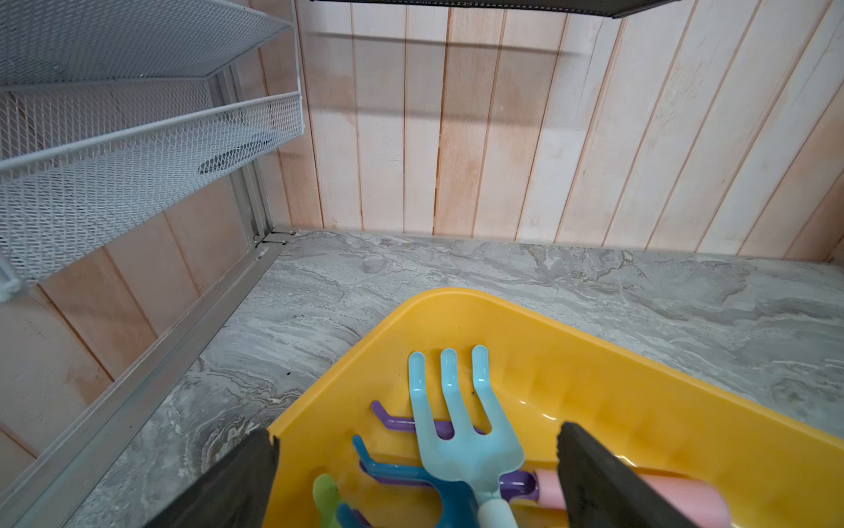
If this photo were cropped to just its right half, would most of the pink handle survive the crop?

yes

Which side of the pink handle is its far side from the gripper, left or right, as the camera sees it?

right

